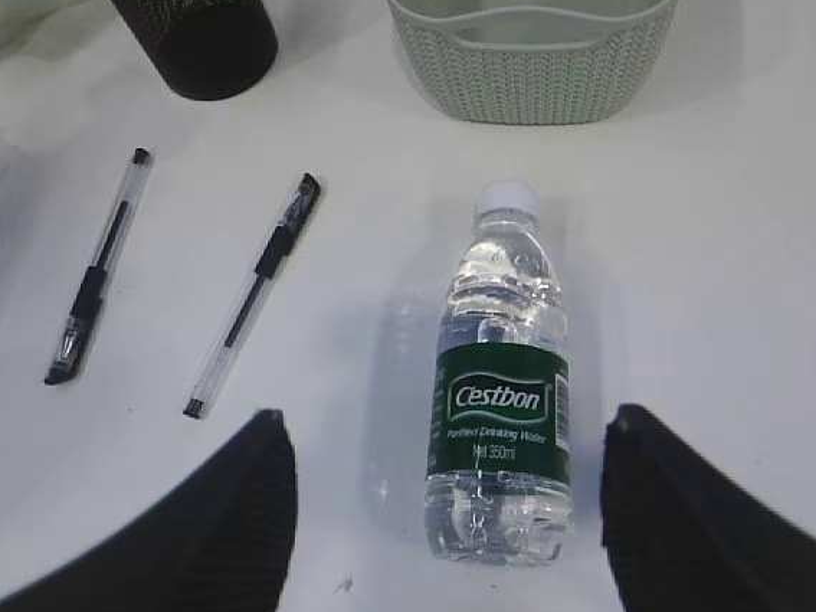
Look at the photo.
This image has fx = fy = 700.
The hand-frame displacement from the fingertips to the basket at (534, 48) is 4.9 cm to the right, 3.4 cm up and 25.8 cm forward.
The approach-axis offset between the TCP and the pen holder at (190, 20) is 33.5 cm.
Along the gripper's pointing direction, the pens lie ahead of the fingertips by 27.1 cm.
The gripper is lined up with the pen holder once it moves 13.8 cm to the left and 4.0 cm up.
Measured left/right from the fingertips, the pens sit 19.0 cm to the left.
